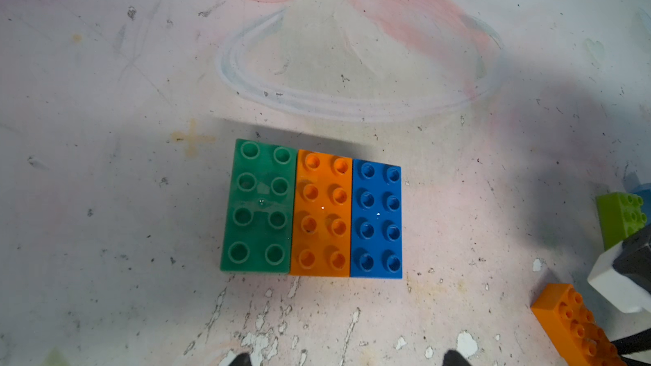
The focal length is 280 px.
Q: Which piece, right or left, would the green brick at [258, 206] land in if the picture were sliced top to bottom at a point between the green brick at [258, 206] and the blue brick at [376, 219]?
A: left
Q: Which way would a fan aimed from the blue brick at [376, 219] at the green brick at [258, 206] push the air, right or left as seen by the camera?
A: left
